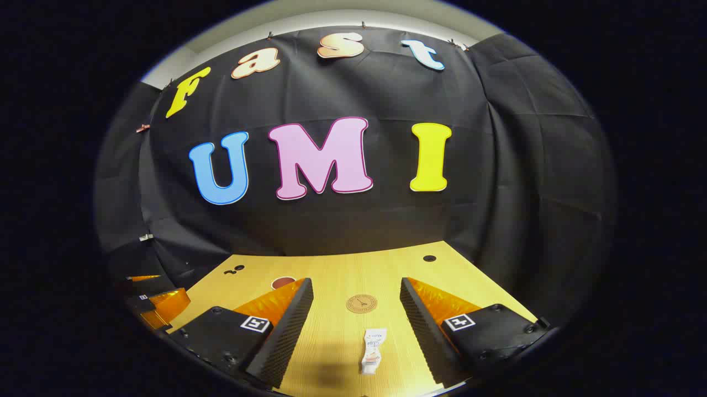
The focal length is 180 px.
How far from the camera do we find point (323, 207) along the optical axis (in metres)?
0.67

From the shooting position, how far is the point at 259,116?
1.751 feet

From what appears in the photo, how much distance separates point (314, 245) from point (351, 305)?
370 mm

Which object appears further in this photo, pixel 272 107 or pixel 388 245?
pixel 388 245

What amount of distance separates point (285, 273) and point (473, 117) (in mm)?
1132

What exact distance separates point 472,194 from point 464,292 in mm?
509

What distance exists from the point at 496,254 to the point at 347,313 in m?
0.70

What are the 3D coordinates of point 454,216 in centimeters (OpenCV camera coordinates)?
(45.9, 7.0, 72.4)

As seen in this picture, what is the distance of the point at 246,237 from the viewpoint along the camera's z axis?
716mm

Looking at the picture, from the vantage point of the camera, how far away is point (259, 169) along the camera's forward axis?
597 millimetres

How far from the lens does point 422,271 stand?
561 mm

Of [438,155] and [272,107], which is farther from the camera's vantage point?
[438,155]

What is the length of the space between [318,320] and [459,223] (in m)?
0.74

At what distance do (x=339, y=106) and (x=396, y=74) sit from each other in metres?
0.30

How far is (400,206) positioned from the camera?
0.69 metres

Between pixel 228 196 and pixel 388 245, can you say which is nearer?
pixel 228 196

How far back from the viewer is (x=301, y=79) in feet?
1.63

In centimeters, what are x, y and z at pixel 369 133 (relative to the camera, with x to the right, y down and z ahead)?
(5.5, -28.7, 59.4)

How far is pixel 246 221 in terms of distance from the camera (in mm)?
677

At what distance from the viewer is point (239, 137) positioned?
0.55 meters

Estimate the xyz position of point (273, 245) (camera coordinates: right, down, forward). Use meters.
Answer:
(-0.371, 0.219, 0.739)
